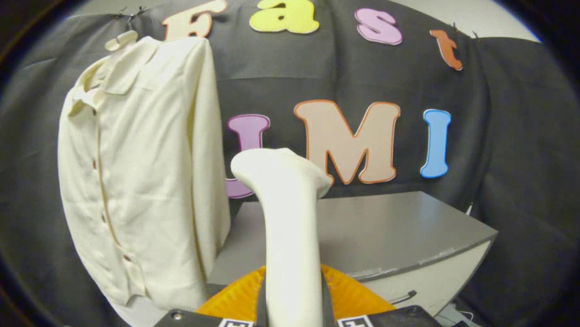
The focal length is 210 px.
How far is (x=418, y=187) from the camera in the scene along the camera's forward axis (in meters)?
0.69

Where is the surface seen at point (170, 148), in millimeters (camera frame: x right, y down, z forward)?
(-154, -27, 236)

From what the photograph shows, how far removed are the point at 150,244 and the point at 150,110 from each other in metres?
0.22

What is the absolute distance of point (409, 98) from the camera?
24.49 inches

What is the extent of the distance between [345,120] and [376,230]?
1.378 ft

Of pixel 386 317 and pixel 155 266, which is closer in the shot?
pixel 386 317

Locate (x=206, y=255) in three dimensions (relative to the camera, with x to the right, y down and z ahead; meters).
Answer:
(-0.130, 0.157, 0.268)

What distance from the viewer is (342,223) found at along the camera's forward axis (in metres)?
0.35

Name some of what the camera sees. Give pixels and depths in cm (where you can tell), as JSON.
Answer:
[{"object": "garment steamer", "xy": [289, 252]}, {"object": "hanger", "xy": [120, 41]}, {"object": "grey table", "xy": [393, 233], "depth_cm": 29.6}]

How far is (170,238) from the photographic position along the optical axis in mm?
236

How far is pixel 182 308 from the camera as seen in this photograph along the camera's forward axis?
226 millimetres

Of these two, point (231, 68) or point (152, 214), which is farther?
point (231, 68)

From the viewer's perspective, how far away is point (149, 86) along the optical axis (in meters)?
0.23

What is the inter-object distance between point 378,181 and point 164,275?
2.244 feet

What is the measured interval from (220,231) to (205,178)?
114 millimetres

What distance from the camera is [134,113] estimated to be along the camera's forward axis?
0.742ft

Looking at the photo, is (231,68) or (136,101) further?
(231,68)

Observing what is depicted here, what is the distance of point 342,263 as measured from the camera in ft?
0.76
